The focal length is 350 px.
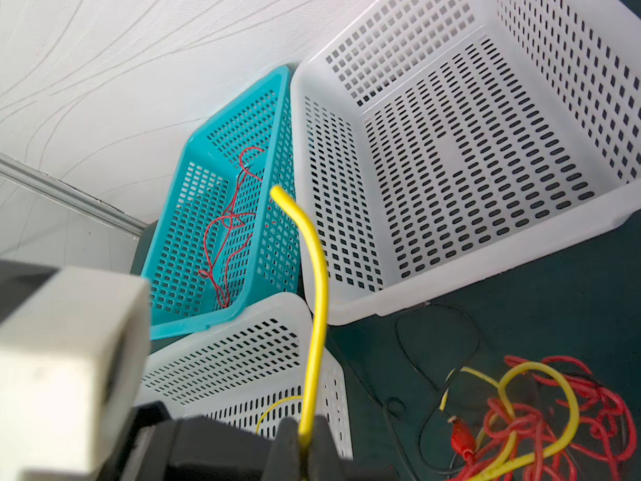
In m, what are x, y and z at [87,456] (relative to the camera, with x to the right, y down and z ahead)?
(-0.045, 0.039, 0.067)

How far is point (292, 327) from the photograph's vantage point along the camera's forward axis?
33.9cm

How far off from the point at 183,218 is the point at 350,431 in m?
0.408

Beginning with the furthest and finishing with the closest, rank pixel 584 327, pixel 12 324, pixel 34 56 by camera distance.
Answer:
pixel 34 56 > pixel 584 327 > pixel 12 324

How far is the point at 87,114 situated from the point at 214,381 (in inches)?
19.32

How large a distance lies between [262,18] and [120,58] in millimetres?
225

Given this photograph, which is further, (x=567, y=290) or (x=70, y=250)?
(x=70, y=250)

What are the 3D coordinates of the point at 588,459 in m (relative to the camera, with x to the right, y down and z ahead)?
(0.170, 0.130, 0.237)

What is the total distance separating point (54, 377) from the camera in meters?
0.061

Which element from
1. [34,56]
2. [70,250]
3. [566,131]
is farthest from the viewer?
[70,250]

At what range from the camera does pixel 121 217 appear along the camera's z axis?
0.864 m

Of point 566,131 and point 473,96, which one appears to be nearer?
point 566,131

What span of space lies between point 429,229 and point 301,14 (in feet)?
1.003

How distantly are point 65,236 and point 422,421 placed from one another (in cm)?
82.6

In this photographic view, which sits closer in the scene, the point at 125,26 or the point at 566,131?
the point at 566,131

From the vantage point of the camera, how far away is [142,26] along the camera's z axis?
18.19 inches

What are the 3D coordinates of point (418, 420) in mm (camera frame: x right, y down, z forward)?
(83, 143, 310)

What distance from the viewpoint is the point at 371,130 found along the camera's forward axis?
1.569 feet

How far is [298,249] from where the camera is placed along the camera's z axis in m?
0.460

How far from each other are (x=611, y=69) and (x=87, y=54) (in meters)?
0.611

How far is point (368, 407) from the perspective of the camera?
1.123ft

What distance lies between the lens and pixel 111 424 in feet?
0.244

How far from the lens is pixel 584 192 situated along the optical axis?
0.959 ft
